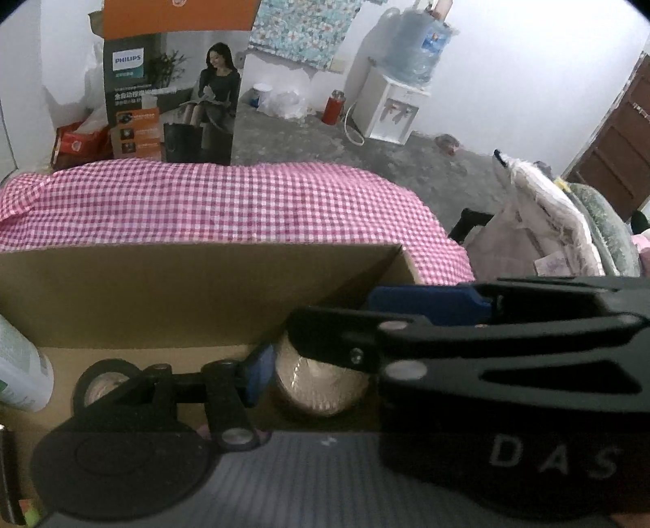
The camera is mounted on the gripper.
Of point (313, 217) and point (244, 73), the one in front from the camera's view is point (313, 217).
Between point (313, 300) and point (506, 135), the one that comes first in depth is point (313, 300).
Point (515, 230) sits twenty inches from the camera.
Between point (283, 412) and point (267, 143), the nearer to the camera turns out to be point (283, 412).
